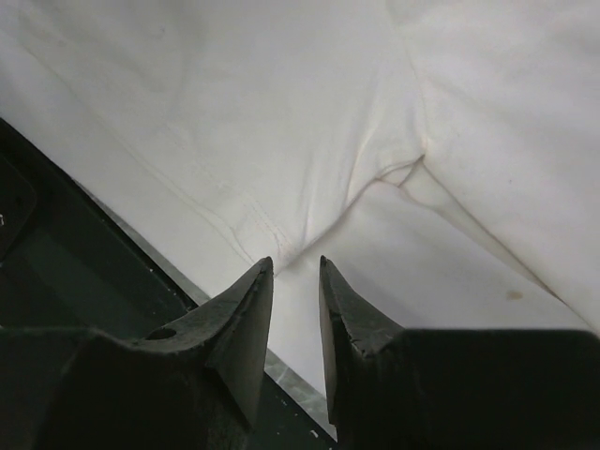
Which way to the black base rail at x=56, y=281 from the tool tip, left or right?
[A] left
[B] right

A

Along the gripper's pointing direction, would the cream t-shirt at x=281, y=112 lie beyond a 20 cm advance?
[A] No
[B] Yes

A

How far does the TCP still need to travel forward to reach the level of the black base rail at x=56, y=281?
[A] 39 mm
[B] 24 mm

A

